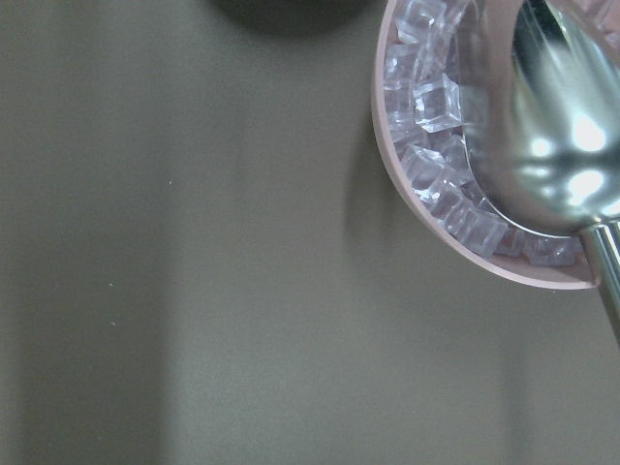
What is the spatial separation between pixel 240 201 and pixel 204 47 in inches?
4.03

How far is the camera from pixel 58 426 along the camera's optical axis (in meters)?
0.288

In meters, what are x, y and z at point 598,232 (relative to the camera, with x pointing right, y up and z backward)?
(0.138, 0.000, -0.214)

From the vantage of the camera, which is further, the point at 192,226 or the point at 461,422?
the point at 461,422

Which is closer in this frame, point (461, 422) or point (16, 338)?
point (16, 338)

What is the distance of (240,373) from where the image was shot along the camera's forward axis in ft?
0.984

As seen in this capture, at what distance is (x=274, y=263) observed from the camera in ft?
0.986

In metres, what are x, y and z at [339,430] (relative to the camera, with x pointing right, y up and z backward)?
(0.020, -0.138, -0.309)

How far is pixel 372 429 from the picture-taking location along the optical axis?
1.024 feet

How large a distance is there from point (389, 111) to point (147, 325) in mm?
201

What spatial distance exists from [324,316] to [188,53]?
0.195 m

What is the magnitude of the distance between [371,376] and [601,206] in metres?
0.177

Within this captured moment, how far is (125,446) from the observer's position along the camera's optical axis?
11.53 inches

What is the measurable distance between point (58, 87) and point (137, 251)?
114 millimetres

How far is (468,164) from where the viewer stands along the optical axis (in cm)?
24.4

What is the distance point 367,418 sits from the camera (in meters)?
0.311

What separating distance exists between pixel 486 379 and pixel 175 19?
0.324 m

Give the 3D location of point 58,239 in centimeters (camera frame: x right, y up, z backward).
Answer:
(-16.0, -0.6, -28.4)

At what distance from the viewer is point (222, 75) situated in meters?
0.292

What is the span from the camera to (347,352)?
0.308 metres
